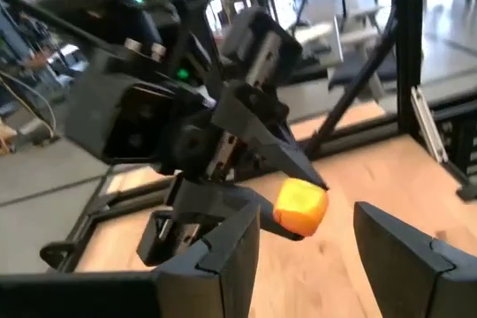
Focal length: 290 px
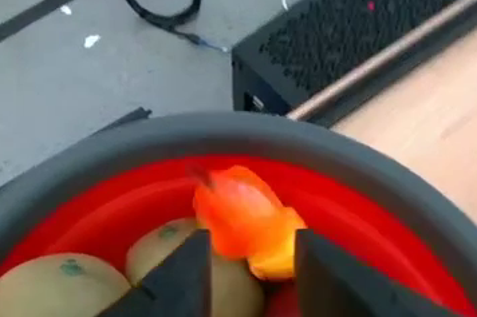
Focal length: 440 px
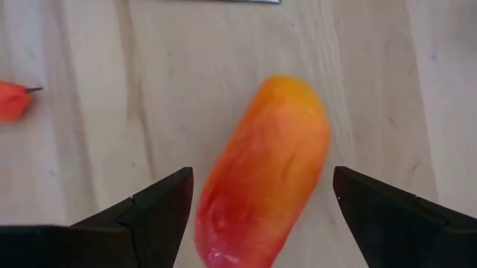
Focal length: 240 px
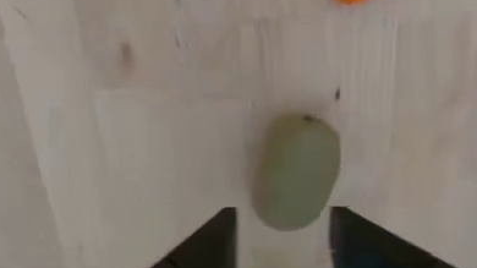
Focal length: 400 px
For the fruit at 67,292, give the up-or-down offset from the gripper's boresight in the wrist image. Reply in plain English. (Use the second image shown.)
Shift 2.5 centimeters down to line up.
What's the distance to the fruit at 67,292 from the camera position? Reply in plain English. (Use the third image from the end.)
The camera is 13.2 centimeters from the fruit at 67,292.
